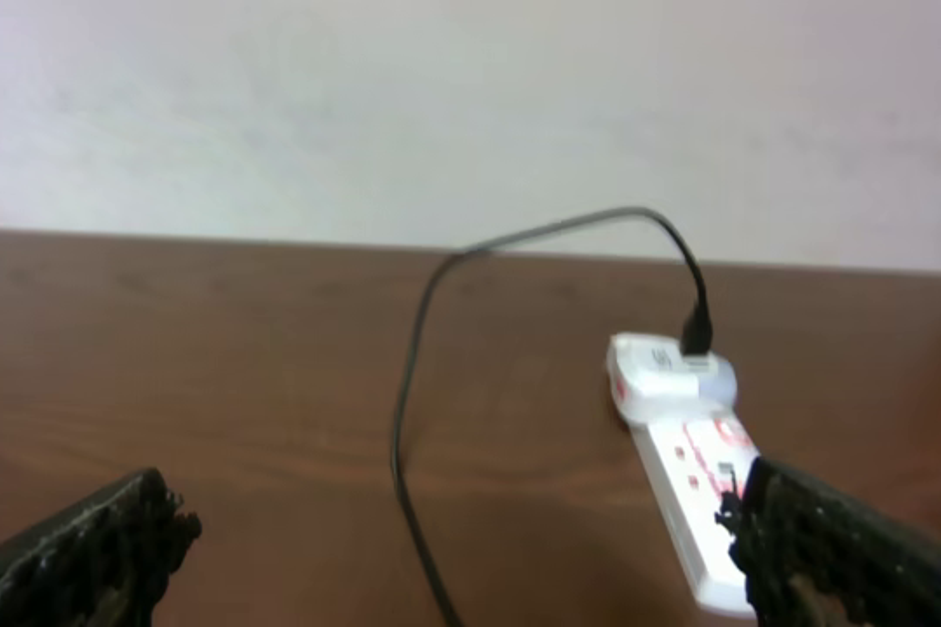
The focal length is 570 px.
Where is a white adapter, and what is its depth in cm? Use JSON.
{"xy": [671, 389], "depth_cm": 33.2}
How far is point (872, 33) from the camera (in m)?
0.521
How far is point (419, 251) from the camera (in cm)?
62.0
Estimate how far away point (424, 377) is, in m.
0.419
